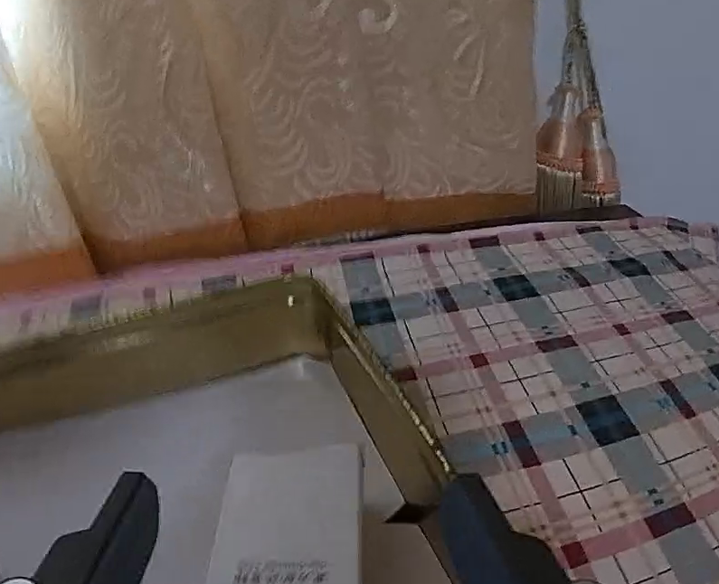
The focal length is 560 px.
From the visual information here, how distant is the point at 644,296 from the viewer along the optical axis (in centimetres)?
29.1

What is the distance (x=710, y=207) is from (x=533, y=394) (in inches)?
16.94

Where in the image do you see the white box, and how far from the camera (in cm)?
[281, 583], 12.2 cm

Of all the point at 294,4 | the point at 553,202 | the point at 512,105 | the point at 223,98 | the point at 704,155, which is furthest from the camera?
the point at 704,155

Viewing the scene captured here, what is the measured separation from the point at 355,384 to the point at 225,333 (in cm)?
6.1

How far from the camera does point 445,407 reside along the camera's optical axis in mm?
228

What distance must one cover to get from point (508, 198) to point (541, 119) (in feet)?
0.23

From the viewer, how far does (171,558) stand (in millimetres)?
158

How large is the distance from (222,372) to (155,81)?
0.582 ft

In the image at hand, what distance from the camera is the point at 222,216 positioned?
347 mm

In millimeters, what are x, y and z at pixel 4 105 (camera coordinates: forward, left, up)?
(266, 205, 116)

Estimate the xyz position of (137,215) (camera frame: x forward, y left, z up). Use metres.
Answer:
(0.332, 0.140, 0.051)

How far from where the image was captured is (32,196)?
0.996ft

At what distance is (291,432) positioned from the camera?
206 millimetres

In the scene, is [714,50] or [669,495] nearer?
[669,495]

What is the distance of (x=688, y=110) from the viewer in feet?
1.45

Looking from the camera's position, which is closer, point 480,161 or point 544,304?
point 544,304

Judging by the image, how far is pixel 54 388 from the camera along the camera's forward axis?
21.0 centimetres
